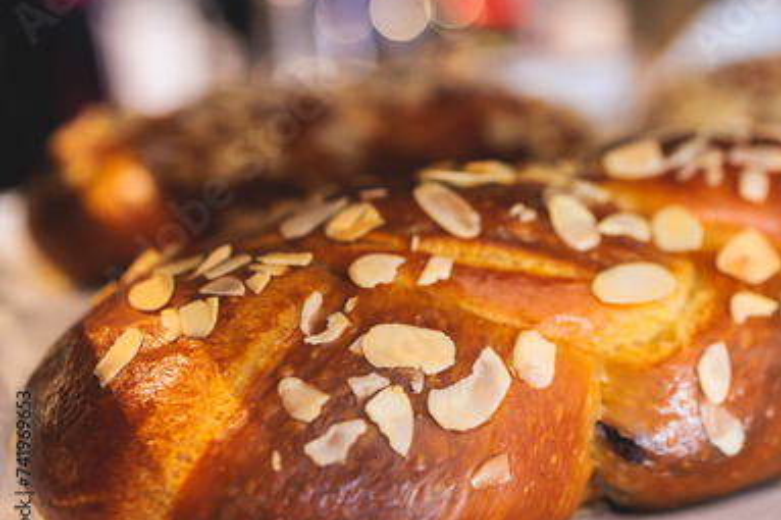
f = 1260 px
The braided bread loaf at x=266, y=158 is at a depth of 0.540 m.
